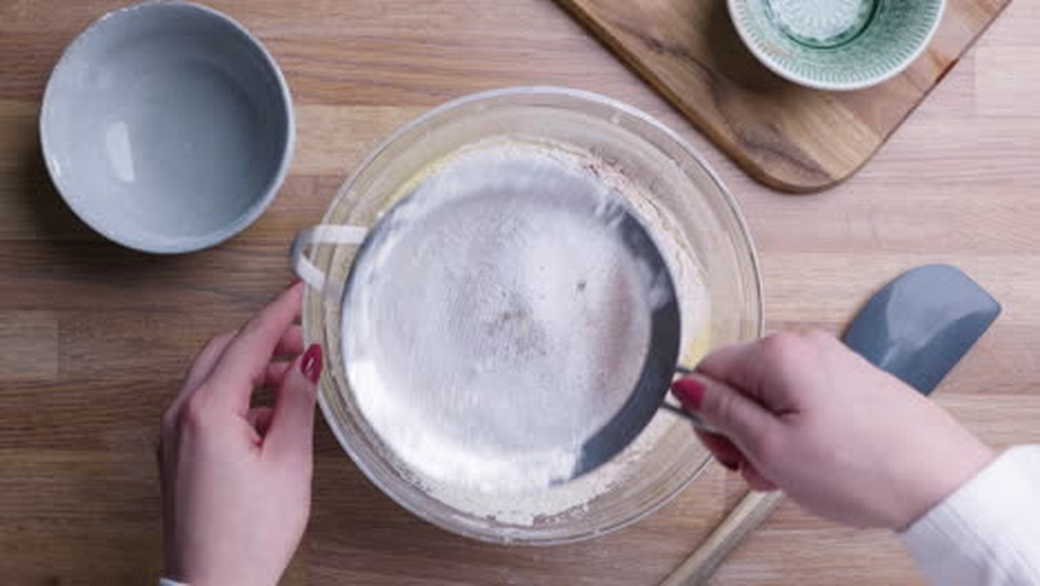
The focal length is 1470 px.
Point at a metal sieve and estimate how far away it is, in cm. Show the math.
Position in the image: (505, 318)
Endpoints: (314, 229), (656, 407)
Span in the image = √((656 - 314)² + (407 - 229)²) = 386 px
Physical span ≈ 17.7 cm
Distance = focal length · physical span / span in the image = 1470 · 17.7 / 386 = 67.4 cm
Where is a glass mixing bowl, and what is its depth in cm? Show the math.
Position in the image: (678, 234)
Endpoints: (501, 540), (598, 96)
Span in the image = √((598 - 501)² + (540 - 96)²) = 454 px
Physical span ≈ 22.3 cm
Distance = focal length · physical span / span in the image = 1470 · 22.3 / 454 = 72.2 cm
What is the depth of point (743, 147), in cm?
71.6
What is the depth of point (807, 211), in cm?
72.8
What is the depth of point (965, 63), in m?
0.73
